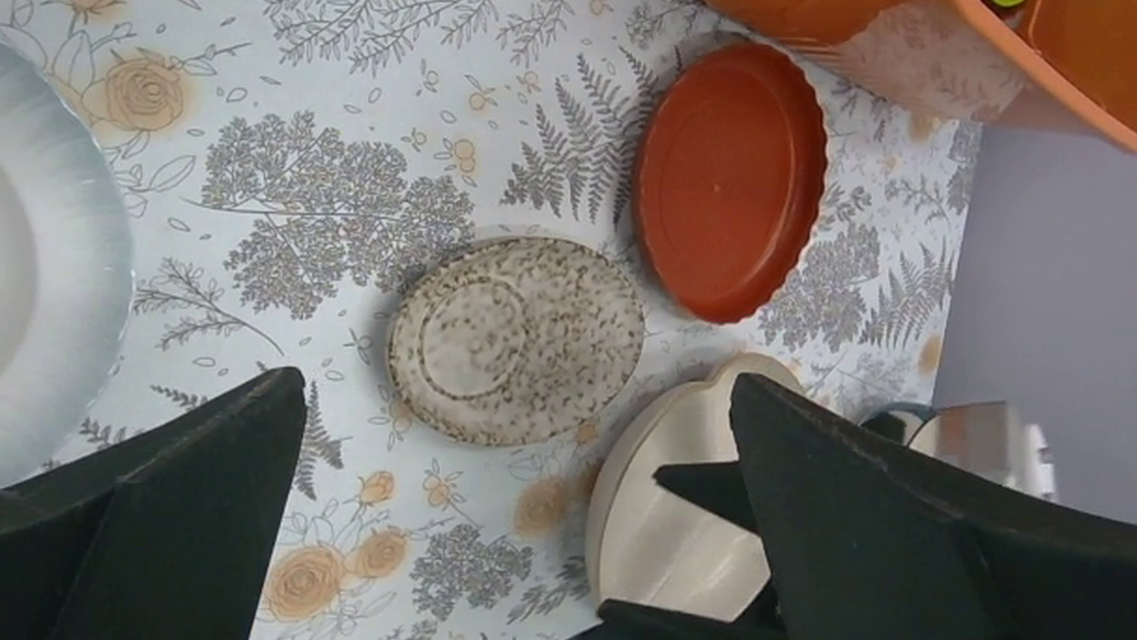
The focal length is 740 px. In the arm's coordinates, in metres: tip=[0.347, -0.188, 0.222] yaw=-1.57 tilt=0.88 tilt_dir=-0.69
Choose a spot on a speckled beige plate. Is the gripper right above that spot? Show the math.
Speckled beige plate: at (515, 339)
Where the gripper would land: (228, 251)
Offset right in the picture ≈ 0.143 m
Offset up in the picture ≈ -0.062 m
Picture right, in the arm's axes = (cos(yaw), sin(yaw)) = (cos(-1.57), sin(-1.57)) = (0.001, -1.000)
Picture up, in the arm's axes = (-sin(yaw), cos(yaw)) = (1.000, 0.001)
Move = offset right × picture right + offset up × picture up = 0.143 × (0.001, -1.000) + (-0.062) × (1.000, 0.001) = (-0.062, -0.143) m
Target = tip + move = (0.347, -0.188) + (-0.062, -0.143) = (0.285, -0.331) m
Length of the move = √((-0.062)² + (-0.143)²) = 0.156 m
Lined up (within 0.02 m)? 0.156 ≥ 0.02, so no
